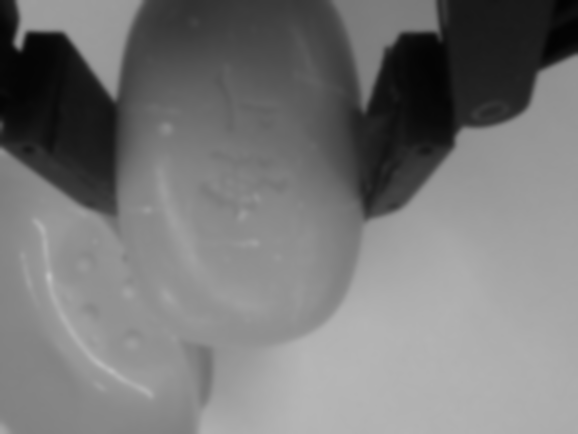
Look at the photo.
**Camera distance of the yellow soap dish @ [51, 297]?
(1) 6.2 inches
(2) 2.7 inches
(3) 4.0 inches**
1

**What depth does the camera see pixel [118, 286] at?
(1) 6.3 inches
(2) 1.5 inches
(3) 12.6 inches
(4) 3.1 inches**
1

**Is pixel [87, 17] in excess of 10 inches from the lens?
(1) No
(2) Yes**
1

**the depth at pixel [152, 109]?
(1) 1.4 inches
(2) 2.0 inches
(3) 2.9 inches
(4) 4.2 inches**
3

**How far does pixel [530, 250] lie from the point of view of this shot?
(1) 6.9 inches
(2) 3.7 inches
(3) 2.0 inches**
1

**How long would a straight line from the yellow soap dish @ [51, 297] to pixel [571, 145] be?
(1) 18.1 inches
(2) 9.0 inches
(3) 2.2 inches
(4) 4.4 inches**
2

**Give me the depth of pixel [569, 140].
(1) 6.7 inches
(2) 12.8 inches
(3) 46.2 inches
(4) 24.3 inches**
1

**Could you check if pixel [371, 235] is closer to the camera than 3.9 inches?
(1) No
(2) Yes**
1

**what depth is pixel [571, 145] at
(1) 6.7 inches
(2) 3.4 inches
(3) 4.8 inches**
1

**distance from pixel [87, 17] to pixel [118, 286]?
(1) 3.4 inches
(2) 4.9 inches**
2

